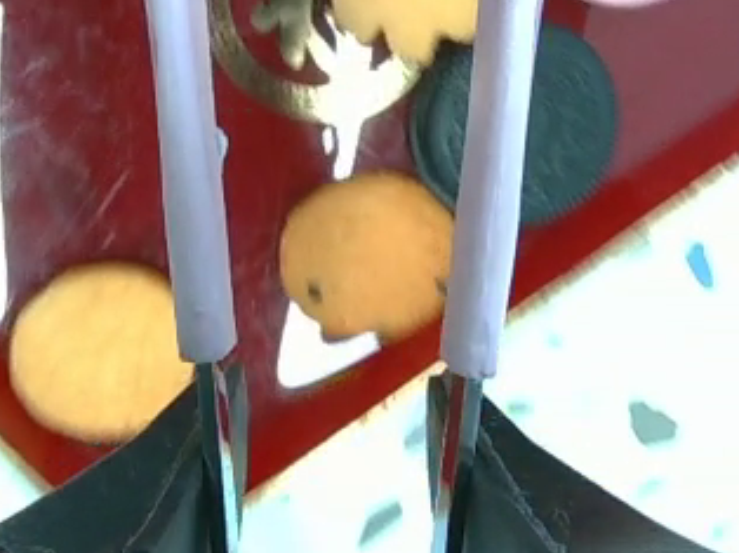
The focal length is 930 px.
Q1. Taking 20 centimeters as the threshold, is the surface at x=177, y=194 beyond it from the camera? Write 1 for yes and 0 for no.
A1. 0

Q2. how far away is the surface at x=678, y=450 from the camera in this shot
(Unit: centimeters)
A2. About 25.9 centimeters.

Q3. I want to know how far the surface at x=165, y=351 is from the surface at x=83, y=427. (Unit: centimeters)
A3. It comes to 2.7 centimeters.

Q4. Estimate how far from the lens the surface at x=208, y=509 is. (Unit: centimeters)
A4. 10.8 centimeters.

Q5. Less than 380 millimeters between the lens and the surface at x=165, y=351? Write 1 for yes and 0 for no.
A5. 1

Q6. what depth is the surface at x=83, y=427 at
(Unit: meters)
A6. Roughly 0.218 meters.

